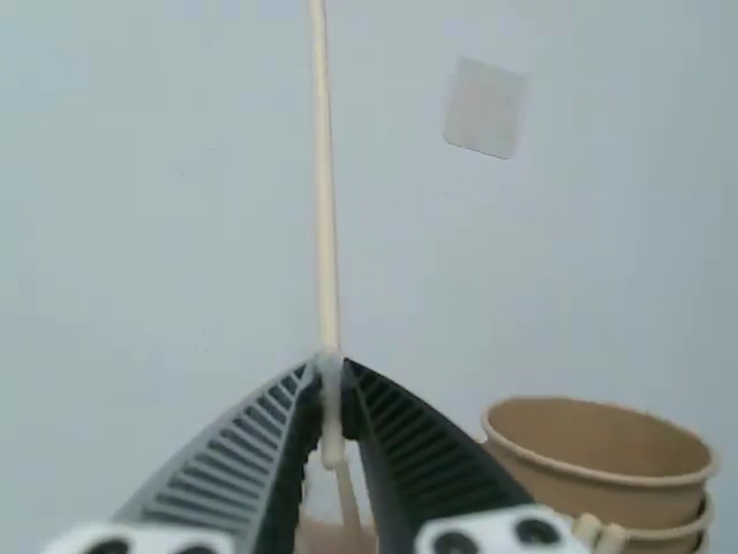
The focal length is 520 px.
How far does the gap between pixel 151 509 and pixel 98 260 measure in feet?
0.859

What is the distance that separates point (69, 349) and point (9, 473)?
7.9 cm

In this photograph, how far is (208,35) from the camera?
313 mm

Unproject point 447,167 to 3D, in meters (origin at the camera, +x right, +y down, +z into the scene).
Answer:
(0.055, -0.075, 0.356)

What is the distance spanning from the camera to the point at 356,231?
34.7cm

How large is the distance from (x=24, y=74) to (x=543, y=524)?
0.339 meters

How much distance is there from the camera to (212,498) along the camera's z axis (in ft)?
0.270

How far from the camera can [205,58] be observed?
314mm

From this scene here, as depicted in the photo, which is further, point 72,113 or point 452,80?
point 452,80

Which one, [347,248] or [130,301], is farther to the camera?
[347,248]

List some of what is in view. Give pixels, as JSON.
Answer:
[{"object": "chopstick", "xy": [325, 172]}]

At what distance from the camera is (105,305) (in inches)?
12.14

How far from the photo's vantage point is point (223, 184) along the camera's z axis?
0.322 m

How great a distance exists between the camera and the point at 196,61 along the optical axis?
0.313 m

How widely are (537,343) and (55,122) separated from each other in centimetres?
34.4

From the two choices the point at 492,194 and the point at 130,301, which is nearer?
the point at 130,301

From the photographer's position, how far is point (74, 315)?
0.304 meters

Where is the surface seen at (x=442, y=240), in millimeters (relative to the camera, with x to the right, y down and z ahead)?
(52, -26, 362)
